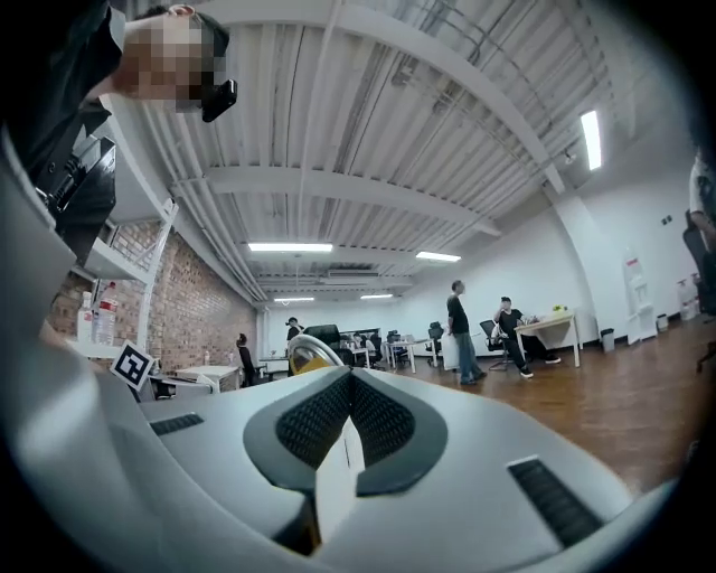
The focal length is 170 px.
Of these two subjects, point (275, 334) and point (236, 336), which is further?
point (275, 334)

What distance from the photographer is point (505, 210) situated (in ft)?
8.260

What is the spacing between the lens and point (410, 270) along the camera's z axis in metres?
4.726

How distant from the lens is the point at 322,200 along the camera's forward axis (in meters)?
2.165

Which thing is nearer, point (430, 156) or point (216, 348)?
point (430, 156)

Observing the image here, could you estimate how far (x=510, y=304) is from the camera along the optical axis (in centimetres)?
239.1

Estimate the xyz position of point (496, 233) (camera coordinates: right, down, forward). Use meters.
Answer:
(2.834, -1.046, 2.752)

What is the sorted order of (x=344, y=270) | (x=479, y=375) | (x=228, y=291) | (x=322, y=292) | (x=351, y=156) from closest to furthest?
(x=351, y=156) < (x=479, y=375) < (x=228, y=291) < (x=344, y=270) < (x=322, y=292)

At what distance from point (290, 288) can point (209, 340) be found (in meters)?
2.414

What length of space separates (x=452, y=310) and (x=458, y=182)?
6.301ft

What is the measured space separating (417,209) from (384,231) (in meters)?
0.923

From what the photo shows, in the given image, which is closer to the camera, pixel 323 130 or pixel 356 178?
pixel 323 130

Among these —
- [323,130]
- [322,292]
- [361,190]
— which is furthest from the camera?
[322,292]

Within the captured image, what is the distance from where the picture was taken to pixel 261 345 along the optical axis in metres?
4.194

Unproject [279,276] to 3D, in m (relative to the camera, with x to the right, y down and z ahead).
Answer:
(-1.958, -0.207, 4.093)

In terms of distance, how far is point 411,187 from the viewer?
2.073 meters

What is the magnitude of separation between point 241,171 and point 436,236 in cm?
349.5

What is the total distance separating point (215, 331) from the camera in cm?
233.9

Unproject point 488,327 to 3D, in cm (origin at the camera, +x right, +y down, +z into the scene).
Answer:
(247.9, 79.1, 263.4)

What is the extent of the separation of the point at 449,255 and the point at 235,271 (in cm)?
413.7

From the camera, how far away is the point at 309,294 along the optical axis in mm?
4537

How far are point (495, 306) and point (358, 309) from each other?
3444mm

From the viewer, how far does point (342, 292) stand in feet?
15.568
